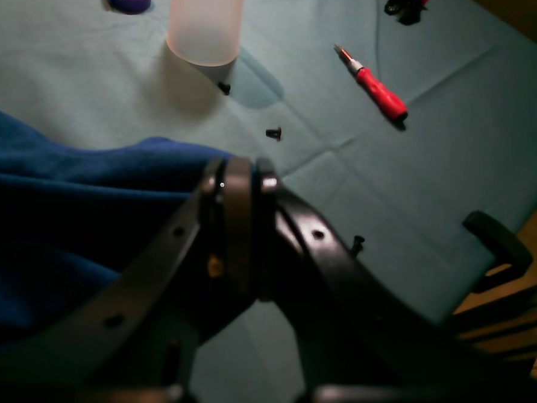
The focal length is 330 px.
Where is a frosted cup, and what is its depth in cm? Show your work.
Location: (206, 4)
Opposite edges: (169, 19), (240, 25)
Size in pixels = √((240 - 169)² + (25 - 19)²) = 71 px
Physical size ≈ 7.4 cm
Depth = focal length · physical size / size in pixels = 330 · 7.4 / 71 = 34.4 cm
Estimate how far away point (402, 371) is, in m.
0.05
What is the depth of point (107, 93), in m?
0.30
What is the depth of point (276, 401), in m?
0.19
